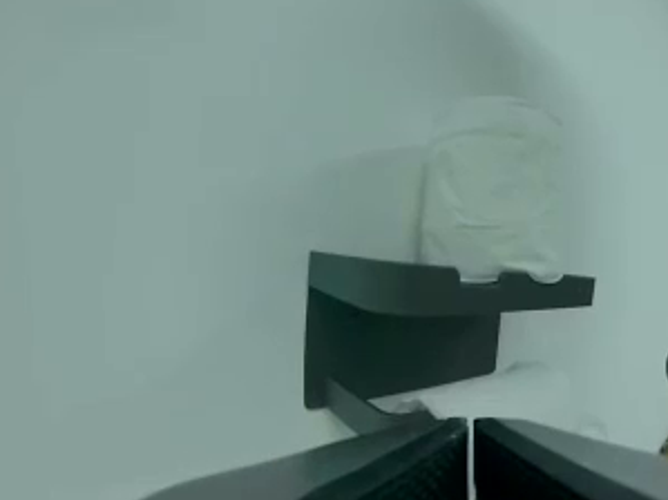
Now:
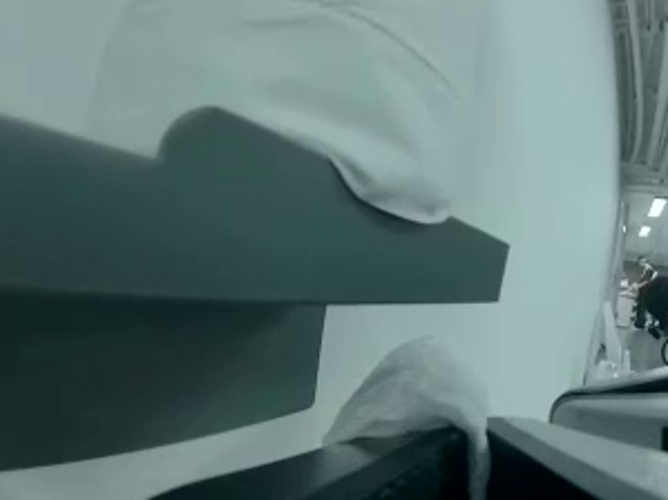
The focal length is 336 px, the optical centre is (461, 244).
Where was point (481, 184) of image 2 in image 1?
[591, 214]
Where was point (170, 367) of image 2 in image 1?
[432, 343]
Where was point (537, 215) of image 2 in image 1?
[646, 226]
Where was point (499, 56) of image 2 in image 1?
[590, 114]
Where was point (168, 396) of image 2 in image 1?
[430, 358]
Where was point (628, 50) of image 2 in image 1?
out of view
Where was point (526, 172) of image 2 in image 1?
[629, 194]
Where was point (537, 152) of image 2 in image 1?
[638, 173]
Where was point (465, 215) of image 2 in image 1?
[581, 240]
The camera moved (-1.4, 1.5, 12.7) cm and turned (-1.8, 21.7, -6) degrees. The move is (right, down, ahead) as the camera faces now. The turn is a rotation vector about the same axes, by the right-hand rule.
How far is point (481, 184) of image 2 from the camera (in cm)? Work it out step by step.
Same point in image 1: (591, 214)
Lens distortion: small
Corrected for the turn = (591, 214) rotated by (1.8, -21.7, 6) degrees = (461, 212)
Disparity in y = 212 - 184 = 28 px
Pixels from centre = 212 - 244 = -32 px
Depth = (focal length * move down - pixels from centre * move ahead) / disparity = (336 * 1.5 - (-32) * 12.7) / 28 = (504 - (-406.4)) / 28 = 910.4 / 28 = 32.5 cm
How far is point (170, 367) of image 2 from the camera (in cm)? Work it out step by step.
Same point in image 1: (432, 343)
Lens distortion: too large to triangulate
Depth: about 9.6 cm
